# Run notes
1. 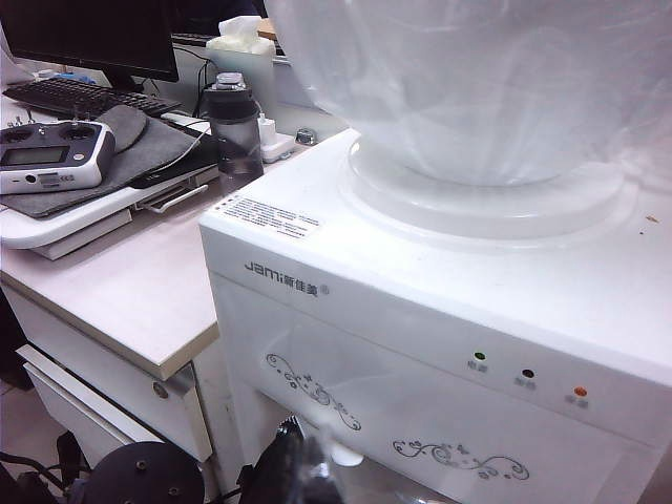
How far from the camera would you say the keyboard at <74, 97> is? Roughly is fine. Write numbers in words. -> one hundred one centimetres
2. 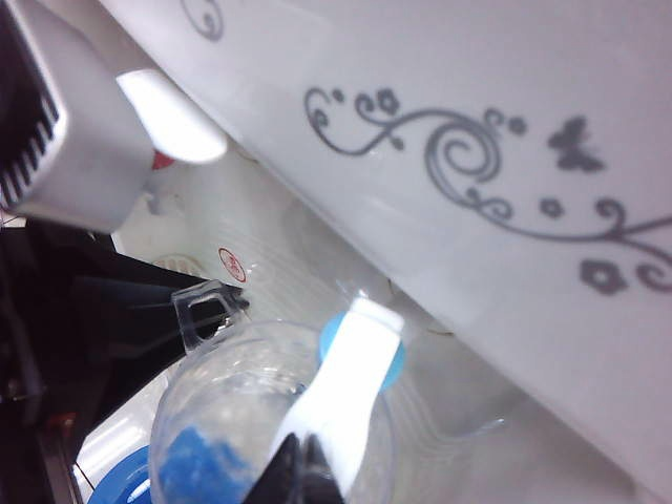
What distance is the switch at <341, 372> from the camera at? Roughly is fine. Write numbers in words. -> ten centimetres
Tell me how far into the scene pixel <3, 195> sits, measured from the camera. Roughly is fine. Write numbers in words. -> nine centimetres
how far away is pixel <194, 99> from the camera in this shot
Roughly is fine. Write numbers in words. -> twelve centimetres
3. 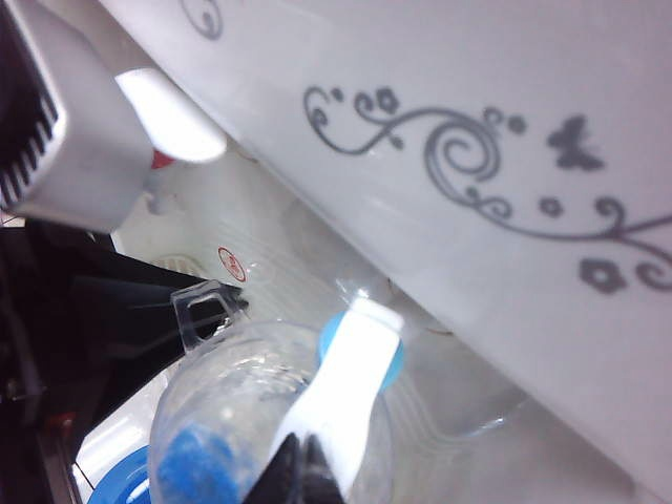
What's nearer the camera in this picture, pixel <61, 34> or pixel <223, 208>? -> pixel <61, 34>
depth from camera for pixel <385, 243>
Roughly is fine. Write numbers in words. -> ten centimetres
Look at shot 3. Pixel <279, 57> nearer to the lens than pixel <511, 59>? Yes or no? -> no
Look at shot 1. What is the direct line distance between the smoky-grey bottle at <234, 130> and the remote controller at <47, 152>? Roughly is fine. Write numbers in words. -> twenty-seven centimetres
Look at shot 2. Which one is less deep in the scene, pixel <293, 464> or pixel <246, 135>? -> pixel <293, 464>
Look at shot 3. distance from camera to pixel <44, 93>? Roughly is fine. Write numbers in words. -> eight centimetres
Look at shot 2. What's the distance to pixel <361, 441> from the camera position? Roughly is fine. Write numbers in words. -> ten centimetres
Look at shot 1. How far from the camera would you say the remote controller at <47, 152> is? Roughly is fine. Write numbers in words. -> sixty-nine centimetres
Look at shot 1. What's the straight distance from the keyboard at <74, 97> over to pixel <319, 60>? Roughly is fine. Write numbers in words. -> ninety-five centimetres
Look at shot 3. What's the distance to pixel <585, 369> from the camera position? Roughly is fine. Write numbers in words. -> eight centimetres
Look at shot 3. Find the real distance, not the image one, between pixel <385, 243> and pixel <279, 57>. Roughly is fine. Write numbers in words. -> four centimetres
